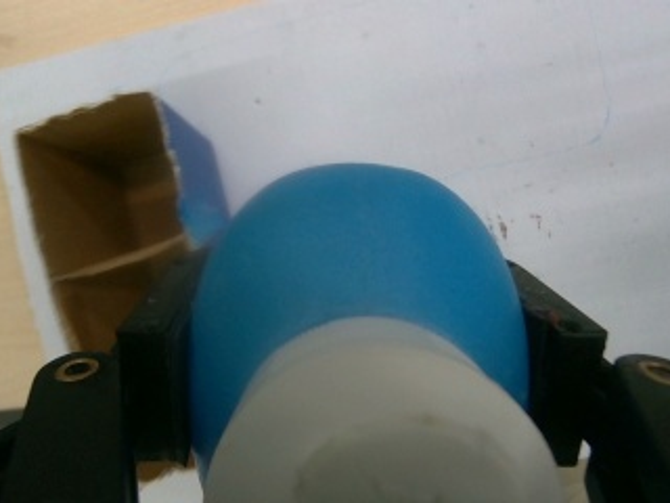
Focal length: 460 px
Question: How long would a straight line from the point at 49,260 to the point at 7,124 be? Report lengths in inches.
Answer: approx 9.9 inches

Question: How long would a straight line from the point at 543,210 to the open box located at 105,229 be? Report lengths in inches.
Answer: approx 16.0 inches

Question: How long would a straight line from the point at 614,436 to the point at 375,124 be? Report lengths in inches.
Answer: approx 15.9 inches

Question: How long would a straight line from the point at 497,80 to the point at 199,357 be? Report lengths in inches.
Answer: approx 17.7 inches

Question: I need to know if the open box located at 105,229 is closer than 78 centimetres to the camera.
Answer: yes

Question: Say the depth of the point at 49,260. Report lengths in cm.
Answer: About 28.2 centimetres from the camera.

